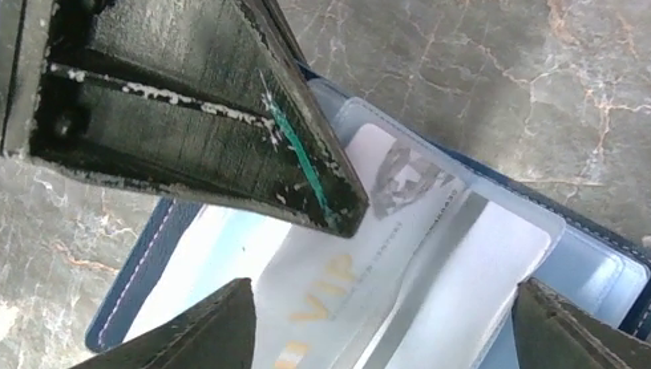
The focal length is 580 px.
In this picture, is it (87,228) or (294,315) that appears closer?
(294,315)

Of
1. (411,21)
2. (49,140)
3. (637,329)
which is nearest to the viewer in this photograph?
(49,140)

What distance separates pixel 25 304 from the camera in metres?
0.289

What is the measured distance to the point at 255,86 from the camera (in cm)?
14.0

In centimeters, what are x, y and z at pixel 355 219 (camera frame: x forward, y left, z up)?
(15.4, -0.8, -1.0)

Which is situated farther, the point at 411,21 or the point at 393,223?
the point at 411,21

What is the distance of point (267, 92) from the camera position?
0.140 metres

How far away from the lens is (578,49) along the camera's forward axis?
6.97 inches

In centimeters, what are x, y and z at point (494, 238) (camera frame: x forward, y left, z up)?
(14.2, -4.3, -1.4)

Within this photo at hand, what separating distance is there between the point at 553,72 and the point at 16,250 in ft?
0.860

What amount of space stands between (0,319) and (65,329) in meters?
0.047

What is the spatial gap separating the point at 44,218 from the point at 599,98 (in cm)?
25.3

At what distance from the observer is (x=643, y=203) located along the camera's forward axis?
6.31 inches

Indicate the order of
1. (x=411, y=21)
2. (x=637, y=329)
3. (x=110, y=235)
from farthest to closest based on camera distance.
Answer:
(x=110, y=235) > (x=411, y=21) > (x=637, y=329)

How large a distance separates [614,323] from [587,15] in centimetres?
9.6

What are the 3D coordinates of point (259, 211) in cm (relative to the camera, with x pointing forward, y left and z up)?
(15.0, 1.6, -0.7)

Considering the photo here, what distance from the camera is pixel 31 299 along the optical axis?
28.8 centimetres

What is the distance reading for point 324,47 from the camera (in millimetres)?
225

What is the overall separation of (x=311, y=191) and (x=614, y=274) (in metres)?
0.092

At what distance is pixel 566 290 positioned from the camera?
0.163 meters

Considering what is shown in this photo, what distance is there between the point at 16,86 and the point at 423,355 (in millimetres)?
110

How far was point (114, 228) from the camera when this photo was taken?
0.874ft
